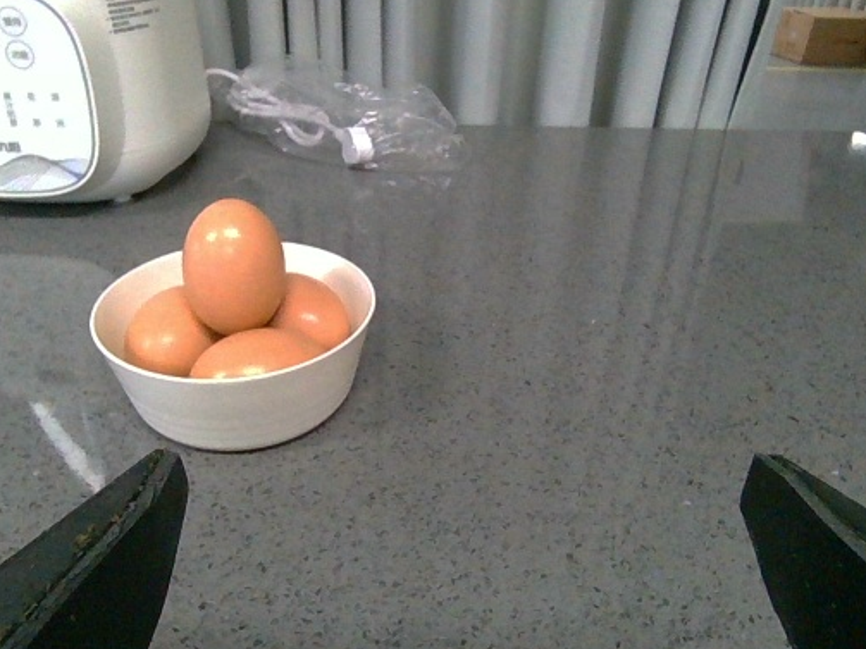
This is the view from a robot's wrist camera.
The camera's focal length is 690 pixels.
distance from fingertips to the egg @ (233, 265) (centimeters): 19.2
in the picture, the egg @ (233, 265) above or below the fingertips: above
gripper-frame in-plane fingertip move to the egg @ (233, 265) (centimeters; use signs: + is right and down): -7.4, 4.9
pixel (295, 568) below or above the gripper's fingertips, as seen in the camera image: below
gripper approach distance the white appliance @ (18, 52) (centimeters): 36.3
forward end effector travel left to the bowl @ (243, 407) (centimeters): 12.8
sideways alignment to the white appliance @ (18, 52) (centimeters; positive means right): -24.0
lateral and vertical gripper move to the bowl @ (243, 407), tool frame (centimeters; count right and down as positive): -6.5, 8.7
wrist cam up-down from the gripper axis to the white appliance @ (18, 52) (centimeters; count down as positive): -0.3
